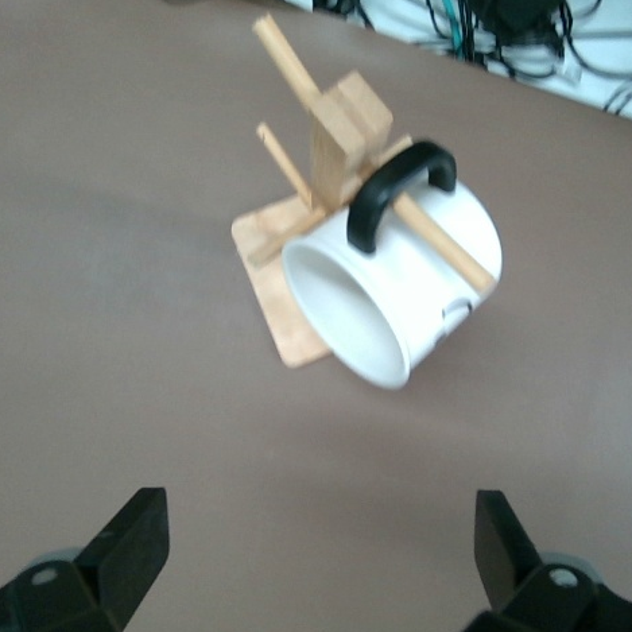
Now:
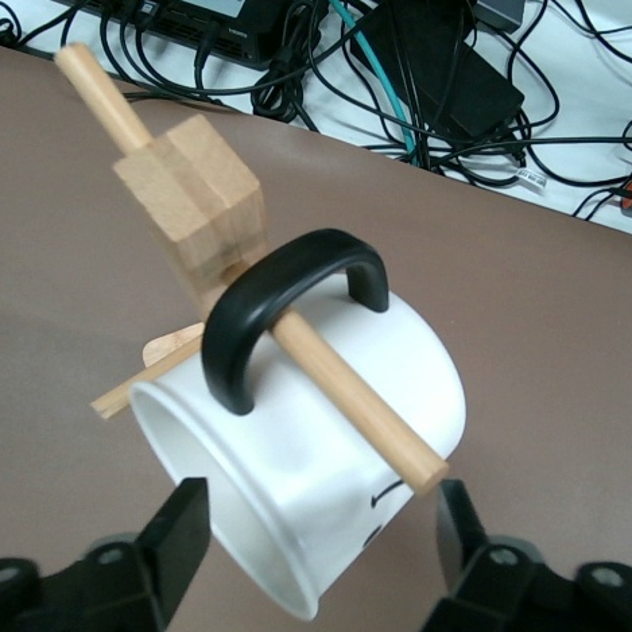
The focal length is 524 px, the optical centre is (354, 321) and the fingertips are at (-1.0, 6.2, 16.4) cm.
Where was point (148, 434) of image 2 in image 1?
[288, 278]
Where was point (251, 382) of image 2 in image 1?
[376, 236]
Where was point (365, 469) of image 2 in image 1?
[445, 288]
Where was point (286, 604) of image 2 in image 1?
[383, 379]
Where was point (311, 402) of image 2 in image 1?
[410, 248]
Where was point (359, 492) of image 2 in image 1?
[438, 305]
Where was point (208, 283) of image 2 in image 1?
[349, 176]
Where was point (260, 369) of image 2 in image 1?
[378, 229]
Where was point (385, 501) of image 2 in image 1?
[450, 317]
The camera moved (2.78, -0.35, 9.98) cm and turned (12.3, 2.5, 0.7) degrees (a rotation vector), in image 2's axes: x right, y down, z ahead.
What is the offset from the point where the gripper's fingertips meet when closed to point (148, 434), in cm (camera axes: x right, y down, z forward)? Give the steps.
Same point in image 1: (288, 278)
Lens distortion: small
Corrected for the turn = (288, 278) rotated by (-12.3, -2.5, -0.7) degrees = (264, 392)
Shift in x = 264 - 148 = 116 px
Pixels from centre = 264 - 354 = -90 px
Depth = (focal length · move right - pixels from centre · move ahead) / shift = (524 · 2.78 - (-90) · 9.98) / 116 = (1456.72 - (-898.2)) / 116 = 2354.92 / 116 = 20.3 cm
Right of the camera = (x - centre x) · depth / focal length = (148 - 354) · 20.3 / 524 = -8.0 cm
Down from the camera = (y - centre y) · depth / focal length = (434 - 321) · 20.3 / 524 = 4.4 cm
From the fingertips = (right, down, depth) - fingertips = (-8.0, 4.4, 20.3) - (-1.0, 6.2, 16.4) = (-7.0, -1.8, 3.9) cm
Between the fingers? no
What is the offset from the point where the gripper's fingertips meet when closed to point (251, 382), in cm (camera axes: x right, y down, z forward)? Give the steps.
Same point in image 1: (376, 236)
Lens distortion: small
Corrected for the turn = (376, 236) rotated by (-12.3, -2.5, -0.7) degrees = (353, 349)
Shift in x = 353 - 251 = 102 px
Pixels from centre = 353 - 354 = -1 px
Depth = (focal length · move right - pixels from centre · move ahead) / shift = (524 · 2.78 - (-1) · 9.98) / 102 = (1456.72 - (-9.98)) / 102 = 1466.7 / 102 = 14.4 cm
Right of the camera = (x - centre x) · depth / focal length = (251 - 354) · 14.4 / 524 = -2.8 cm
Down from the camera = (y - centre y) · depth / focal length = (382 - 321) · 14.4 / 524 = 1.7 cm
From the fingertips = (right, down, depth) - fingertips = (-2.8, 1.7, 14.4) - (-1.0, 6.2, 16.4) = (-1.8, -4.5, -2.0) cm
Between the fingers? no
